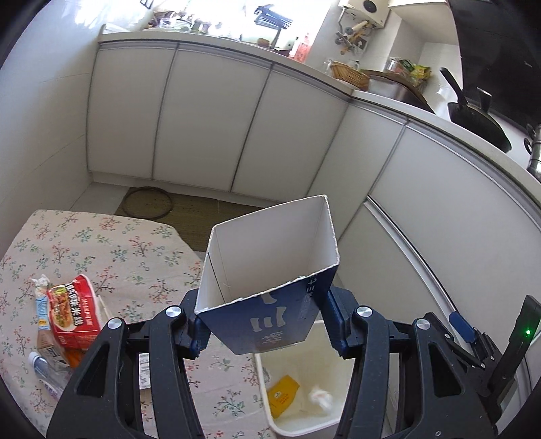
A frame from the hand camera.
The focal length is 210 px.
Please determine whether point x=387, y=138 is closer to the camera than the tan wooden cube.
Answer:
I'd need a view that shows the tan wooden cube, and this one doesn't.
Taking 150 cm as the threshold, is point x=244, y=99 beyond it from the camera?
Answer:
No
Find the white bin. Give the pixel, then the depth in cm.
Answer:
x=261, y=388, 25 cm
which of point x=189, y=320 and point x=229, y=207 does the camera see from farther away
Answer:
I'd go with point x=229, y=207.
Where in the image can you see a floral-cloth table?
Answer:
x=118, y=256
